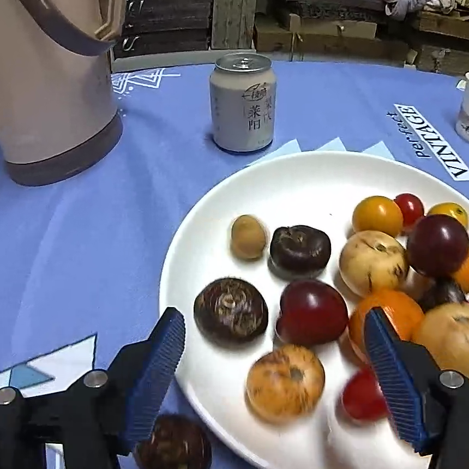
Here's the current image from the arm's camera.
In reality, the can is 0.061 m wide.
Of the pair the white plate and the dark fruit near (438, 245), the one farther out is the white plate.
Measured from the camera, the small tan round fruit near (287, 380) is 0.146 m away.
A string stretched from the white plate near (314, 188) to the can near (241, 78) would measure 0.120 m.
